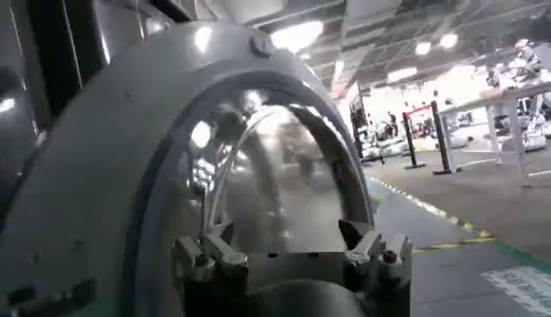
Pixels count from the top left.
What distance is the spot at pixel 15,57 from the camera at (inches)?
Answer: That's 8.3 in.
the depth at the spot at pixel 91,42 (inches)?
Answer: That's 11.1 in.
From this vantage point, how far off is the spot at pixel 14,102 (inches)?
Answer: Roughly 8.0 in.
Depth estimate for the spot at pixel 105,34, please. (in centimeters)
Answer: Roughly 29.7 cm.
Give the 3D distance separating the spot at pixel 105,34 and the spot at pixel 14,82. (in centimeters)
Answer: Just about 12.1 cm.
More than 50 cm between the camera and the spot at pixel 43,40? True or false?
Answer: False.
